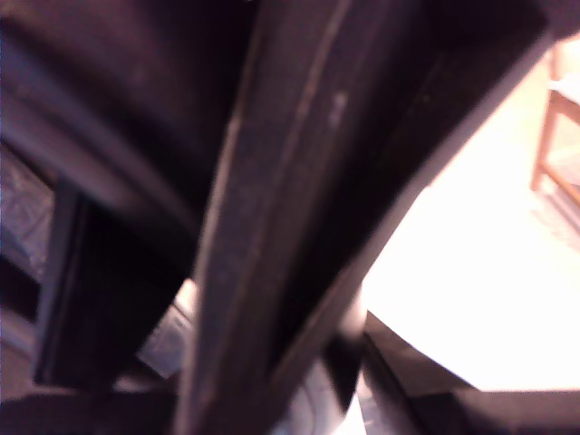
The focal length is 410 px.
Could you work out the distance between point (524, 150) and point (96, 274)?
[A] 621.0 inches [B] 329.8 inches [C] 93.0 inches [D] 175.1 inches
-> [C]
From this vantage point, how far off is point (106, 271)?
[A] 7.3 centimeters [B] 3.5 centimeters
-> [A]
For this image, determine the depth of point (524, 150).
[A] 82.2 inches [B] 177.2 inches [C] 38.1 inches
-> [A]
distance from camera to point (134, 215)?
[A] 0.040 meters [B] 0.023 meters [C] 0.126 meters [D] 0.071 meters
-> [D]
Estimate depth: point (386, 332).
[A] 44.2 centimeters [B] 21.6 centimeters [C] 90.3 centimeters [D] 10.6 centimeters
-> [D]
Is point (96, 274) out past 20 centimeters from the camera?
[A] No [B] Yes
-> [A]
